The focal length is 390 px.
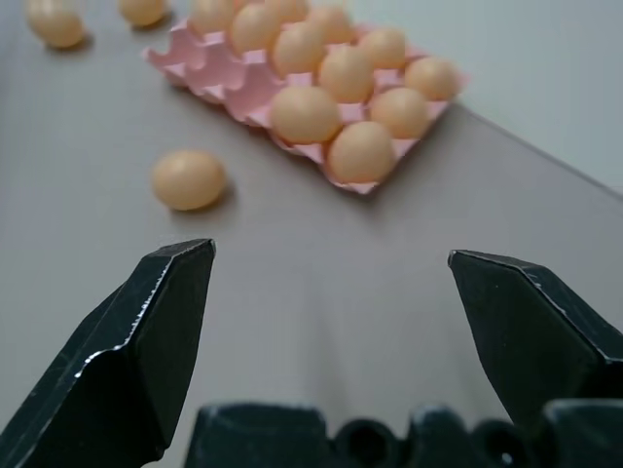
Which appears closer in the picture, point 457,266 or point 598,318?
point 598,318

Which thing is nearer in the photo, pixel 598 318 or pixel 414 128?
pixel 598 318

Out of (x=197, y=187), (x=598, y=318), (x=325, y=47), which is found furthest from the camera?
(x=325, y=47)

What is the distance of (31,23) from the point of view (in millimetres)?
346

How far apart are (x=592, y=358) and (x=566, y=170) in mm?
266

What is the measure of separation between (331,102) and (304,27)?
7.8 centimetres

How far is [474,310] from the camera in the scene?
0.090 meters

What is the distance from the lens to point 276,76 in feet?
0.972

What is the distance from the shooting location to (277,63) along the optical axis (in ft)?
0.956

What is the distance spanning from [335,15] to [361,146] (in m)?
0.130

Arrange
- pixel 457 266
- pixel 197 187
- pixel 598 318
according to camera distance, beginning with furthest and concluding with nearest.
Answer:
pixel 197 187 > pixel 457 266 > pixel 598 318

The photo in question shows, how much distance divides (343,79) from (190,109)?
0.132m

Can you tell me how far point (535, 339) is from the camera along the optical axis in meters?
0.068

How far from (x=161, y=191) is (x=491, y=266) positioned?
0.214 metres

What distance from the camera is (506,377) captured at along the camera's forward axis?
0.078 meters

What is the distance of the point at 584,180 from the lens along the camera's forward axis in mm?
267

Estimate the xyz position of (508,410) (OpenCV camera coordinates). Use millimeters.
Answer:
(41, 37, 78)

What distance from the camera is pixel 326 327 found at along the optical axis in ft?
0.710

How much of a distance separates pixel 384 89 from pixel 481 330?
0.753 ft

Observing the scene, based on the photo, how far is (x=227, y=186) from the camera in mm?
277

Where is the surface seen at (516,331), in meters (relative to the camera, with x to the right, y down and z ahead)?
(0.041, 0.019, 0.074)

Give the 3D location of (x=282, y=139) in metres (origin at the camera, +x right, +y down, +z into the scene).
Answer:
(-0.016, -0.063, 0.265)

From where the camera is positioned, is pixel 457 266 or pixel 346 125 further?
pixel 346 125
